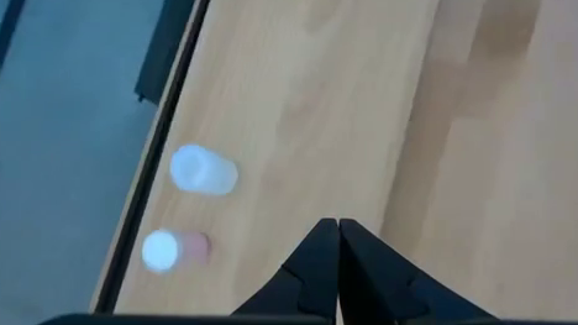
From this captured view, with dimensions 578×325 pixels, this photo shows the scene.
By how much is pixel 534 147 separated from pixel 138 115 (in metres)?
1.304

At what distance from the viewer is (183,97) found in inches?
14.13

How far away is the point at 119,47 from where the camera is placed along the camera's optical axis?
4.809ft

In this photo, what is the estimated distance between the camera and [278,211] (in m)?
0.328

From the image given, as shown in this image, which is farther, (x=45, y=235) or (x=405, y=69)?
(x=45, y=235)

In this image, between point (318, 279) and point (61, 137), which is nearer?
point (318, 279)

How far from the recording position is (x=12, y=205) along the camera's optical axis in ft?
4.791

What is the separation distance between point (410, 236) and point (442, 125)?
0.103 metres

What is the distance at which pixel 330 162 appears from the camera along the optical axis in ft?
1.066

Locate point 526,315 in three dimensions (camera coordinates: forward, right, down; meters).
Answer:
(0.319, 0.196, 0.126)

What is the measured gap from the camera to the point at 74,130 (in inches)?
57.22

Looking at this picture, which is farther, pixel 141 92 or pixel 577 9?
pixel 141 92

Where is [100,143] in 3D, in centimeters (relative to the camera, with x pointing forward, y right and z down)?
(142.1, -66.1, -6.5)

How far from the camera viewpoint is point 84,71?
148.3cm

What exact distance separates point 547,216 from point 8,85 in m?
1.805

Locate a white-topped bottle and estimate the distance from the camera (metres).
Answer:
(201, 172), 0.283 metres

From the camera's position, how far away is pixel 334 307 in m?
0.062

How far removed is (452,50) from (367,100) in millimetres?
107
